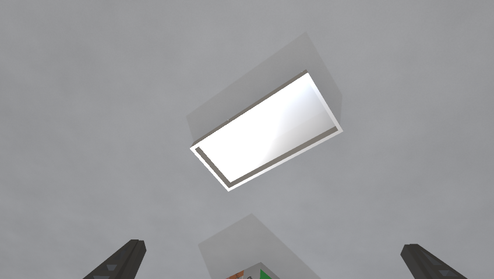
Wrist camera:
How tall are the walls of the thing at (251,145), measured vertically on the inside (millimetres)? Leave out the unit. 8
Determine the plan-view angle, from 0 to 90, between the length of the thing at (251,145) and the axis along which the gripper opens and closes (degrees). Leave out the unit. 36
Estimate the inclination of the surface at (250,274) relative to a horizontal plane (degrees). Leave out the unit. 90
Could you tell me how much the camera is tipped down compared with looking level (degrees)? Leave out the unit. 62
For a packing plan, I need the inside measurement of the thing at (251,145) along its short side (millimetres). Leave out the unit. 45
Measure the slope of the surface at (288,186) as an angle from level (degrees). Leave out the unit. 0
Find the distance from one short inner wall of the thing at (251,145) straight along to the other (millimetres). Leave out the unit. 99
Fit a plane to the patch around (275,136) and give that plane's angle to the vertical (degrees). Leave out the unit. 90
